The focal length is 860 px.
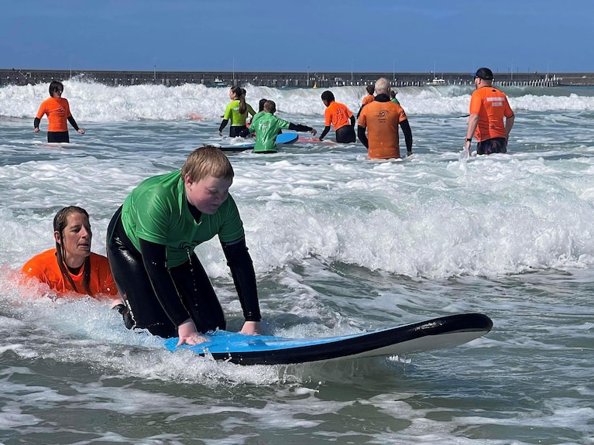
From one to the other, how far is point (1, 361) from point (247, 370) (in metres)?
1.57

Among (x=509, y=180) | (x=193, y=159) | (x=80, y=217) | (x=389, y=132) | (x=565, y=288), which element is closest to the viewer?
(x=193, y=159)

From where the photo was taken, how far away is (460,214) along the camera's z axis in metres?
9.60

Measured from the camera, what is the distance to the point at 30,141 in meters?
19.4

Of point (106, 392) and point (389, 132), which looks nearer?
point (106, 392)

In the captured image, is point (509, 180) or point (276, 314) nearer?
point (276, 314)

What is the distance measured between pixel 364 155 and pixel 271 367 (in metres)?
11.9

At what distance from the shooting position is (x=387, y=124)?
547 inches

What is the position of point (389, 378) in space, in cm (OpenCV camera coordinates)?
(54, 90, 495)

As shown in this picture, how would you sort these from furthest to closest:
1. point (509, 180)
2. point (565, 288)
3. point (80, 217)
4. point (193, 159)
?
1. point (509, 180)
2. point (565, 288)
3. point (80, 217)
4. point (193, 159)

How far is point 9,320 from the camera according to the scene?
6005mm

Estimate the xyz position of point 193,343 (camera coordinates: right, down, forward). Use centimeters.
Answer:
(-57, 67, 474)

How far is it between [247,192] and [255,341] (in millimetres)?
6874

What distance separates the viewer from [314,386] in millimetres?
4783

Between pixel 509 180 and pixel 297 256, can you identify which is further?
pixel 509 180

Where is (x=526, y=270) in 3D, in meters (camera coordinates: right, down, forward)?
(2.33, 0.49, 8.71)

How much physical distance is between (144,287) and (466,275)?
441 cm

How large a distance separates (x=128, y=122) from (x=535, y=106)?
2363cm

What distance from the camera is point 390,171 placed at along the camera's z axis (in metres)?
13.4

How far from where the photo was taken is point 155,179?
15.0 feet

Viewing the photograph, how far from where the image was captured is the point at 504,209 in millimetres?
10020

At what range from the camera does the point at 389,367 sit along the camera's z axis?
510 cm

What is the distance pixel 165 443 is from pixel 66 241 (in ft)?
7.36
